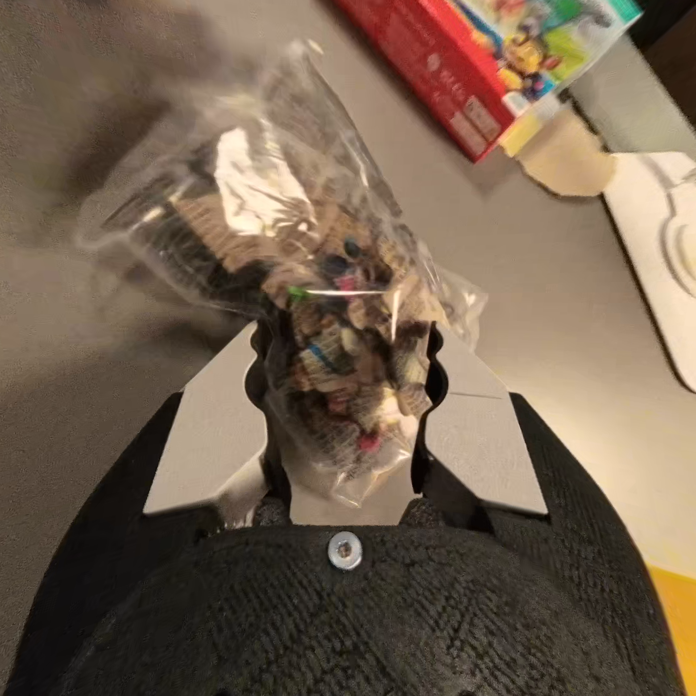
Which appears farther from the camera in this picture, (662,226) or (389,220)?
(662,226)

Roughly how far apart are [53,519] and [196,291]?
0.355 ft

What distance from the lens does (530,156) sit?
0.790 feet

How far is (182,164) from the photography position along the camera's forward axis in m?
0.128

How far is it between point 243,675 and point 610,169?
15.24 inches

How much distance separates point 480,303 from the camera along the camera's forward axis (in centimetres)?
19.9

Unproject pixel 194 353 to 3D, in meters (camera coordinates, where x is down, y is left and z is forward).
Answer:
(0.003, 0.076, 0.144)

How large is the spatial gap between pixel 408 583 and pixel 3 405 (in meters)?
0.168

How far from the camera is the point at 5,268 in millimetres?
129

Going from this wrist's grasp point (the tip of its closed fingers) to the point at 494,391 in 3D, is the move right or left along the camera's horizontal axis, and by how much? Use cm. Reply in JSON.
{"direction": "right", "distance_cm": 4.6}

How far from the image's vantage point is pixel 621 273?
0.813 ft

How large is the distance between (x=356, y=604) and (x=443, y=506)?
0.109 feet

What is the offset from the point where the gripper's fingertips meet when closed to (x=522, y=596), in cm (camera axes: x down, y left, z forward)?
(5.2, -2.7, -10.8)

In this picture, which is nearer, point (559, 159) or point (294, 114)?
point (294, 114)

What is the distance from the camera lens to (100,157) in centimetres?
14.8

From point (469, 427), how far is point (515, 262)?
0.186 metres

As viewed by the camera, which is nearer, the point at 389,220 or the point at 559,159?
the point at 389,220

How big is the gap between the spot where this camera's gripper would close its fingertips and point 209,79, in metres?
0.169

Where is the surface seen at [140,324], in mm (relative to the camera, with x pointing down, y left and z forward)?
(-11, 99, 140)

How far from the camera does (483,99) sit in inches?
7.57

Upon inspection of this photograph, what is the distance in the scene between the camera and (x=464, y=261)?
0.665 feet

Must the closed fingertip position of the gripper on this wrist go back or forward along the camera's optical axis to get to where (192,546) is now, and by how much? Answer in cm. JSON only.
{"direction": "back", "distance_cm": 9.9}

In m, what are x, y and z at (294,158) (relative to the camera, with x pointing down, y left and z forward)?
(-0.086, 0.024, 0.133)

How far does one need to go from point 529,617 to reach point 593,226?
12.25 inches

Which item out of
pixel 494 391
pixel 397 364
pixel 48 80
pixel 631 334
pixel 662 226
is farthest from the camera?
pixel 662 226

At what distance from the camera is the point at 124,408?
5.17 inches

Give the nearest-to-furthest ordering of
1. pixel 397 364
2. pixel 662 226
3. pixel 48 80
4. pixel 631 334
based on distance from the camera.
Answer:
pixel 397 364 < pixel 48 80 < pixel 631 334 < pixel 662 226
